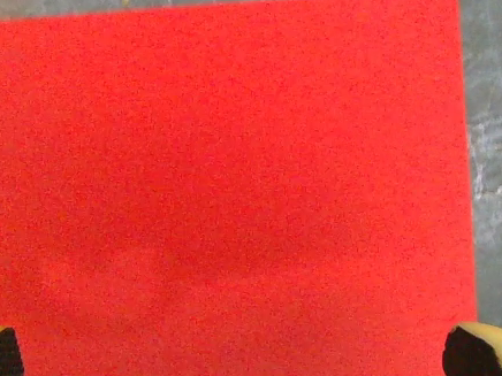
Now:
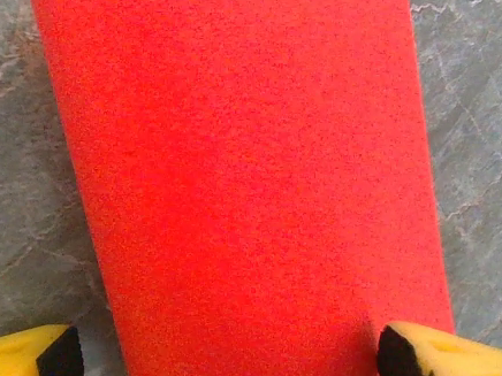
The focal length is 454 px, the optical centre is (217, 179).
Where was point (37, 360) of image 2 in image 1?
on the gripper
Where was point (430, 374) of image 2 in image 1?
on the gripper
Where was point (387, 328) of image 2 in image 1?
on the gripper
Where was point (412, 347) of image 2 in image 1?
on the gripper
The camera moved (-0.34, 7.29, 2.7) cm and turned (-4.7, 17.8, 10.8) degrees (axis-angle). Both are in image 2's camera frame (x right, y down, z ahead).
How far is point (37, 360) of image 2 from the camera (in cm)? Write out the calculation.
Match in image 1: it moves with the camera, so can't triangulate
Estimated depth: about 7.8 cm
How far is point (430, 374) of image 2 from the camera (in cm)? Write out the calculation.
Match in image 1: it moves with the camera, so can't triangulate
Estimated depth: about 7.0 cm
